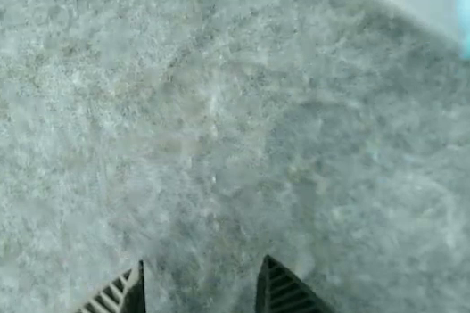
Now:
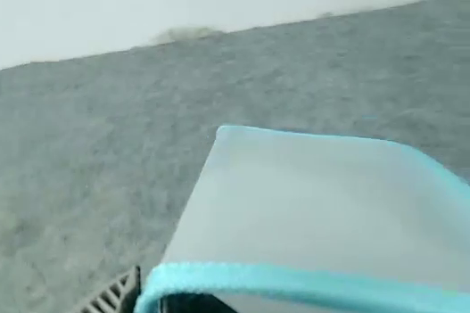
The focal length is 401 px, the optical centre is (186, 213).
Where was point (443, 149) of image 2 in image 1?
out of view
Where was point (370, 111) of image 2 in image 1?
out of view
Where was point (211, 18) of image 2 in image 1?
out of view
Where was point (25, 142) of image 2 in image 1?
out of view
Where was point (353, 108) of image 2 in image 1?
out of view
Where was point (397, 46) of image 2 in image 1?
out of view
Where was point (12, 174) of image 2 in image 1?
out of view
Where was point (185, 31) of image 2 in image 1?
out of view
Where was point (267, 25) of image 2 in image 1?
out of view
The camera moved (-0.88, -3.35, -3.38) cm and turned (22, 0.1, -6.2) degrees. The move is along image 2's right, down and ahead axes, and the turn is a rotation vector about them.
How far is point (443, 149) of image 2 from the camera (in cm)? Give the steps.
Same point in image 1: out of view, so can't triangulate
Depth ≈ 25.0 cm
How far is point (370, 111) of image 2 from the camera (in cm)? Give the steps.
Same point in image 1: out of view, so can't triangulate
Depth ≈ 27.8 cm
